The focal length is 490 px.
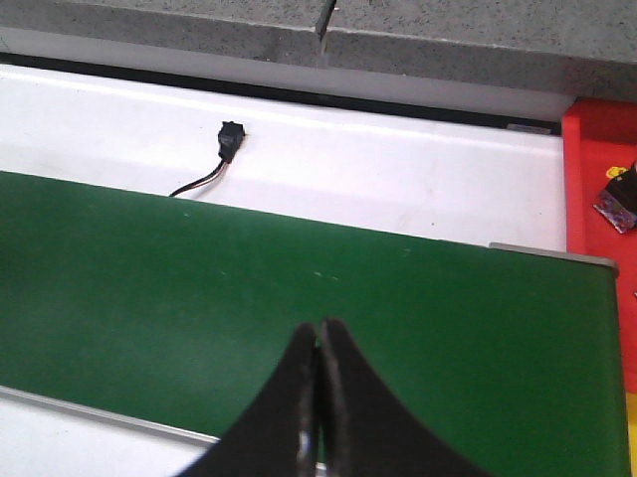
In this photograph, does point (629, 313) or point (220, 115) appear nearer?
point (629, 313)

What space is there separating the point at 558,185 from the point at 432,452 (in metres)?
0.413

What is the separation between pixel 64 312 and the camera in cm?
31.4

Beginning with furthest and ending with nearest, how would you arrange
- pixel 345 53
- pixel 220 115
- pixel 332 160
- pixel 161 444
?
pixel 220 115, pixel 332 160, pixel 345 53, pixel 161 444

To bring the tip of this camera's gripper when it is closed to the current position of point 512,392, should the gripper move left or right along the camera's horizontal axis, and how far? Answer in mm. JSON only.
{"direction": "right", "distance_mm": 106}

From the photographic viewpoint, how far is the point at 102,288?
0.321 metres

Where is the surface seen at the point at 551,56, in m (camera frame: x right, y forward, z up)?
(0.179, 0.375, 0.130)

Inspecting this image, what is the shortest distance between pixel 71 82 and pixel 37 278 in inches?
11.21

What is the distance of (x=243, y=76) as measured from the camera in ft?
1.611

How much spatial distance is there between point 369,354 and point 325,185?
0.616 ft

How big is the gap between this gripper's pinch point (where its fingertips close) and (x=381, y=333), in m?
0.184

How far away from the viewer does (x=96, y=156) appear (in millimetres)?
471

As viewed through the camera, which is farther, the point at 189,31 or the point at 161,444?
the point at 189,31

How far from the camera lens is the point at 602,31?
0.383 meters

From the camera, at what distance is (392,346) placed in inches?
11.40

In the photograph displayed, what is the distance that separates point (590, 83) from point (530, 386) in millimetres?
250

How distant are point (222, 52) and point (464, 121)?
0.234 meters

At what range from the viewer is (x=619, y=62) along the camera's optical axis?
0.366 meters

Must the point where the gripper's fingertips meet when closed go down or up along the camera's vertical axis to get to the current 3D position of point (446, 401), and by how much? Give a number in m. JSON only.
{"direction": "down", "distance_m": 0.065}

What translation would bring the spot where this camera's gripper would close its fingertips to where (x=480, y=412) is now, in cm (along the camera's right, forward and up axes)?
(8.7, 15.2, -6.9)

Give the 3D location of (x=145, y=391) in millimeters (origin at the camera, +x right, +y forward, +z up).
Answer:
(-98, 285, -95)

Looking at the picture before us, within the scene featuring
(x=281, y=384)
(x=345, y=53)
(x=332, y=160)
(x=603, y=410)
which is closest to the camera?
(x=281, y=384)

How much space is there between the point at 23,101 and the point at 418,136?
0.409 m

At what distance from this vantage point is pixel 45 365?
296 mm

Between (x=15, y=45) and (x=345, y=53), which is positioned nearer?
(x=345, y=53)

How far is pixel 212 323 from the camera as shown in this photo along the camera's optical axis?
304 mm

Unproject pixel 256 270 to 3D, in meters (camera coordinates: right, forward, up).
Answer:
(-0.039, 0.320, -0.029)
